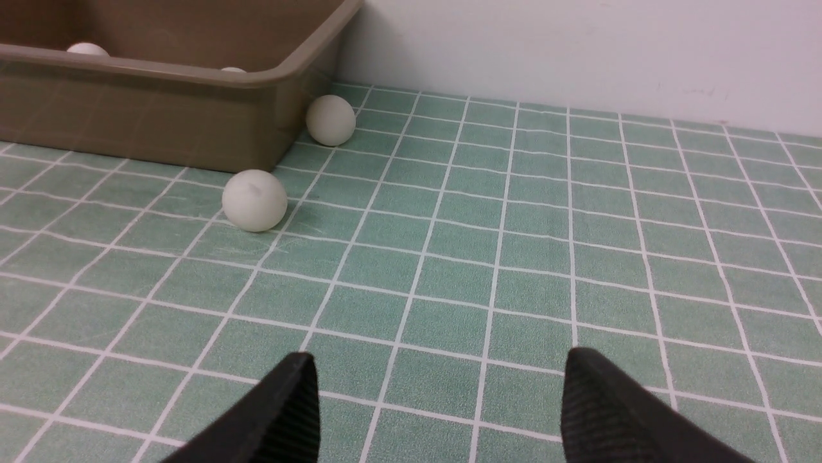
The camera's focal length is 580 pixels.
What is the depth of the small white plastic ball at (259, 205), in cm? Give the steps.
Physical size ≈ 3.9 cm
Edge pixels: (231, 177), (277, 223)
Size in the image = √((277 - 231)² + (223 - 177)²) = 65 px
Depth = focal length × physical size / size in the image = 580 × 3.9 / 65 = 34.8 cm
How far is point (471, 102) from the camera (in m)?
0.55
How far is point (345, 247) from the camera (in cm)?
36.6
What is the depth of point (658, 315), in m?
0.33
